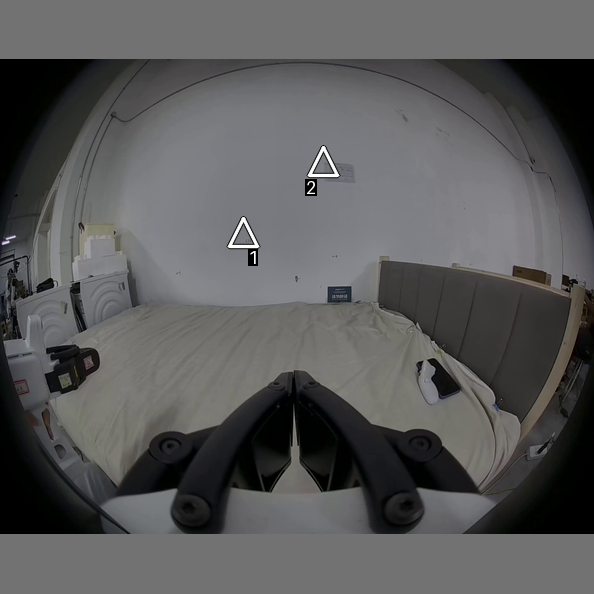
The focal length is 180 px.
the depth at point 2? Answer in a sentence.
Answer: The distance between the camera and point 2 comes out to 102.9 cm.
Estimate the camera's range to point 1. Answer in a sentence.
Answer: Point 1 has a depth from the camera of 116.3 cm.
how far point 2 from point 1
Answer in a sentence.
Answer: The Euclidean distance from point 2 to point 1 measures 78.9 cm.
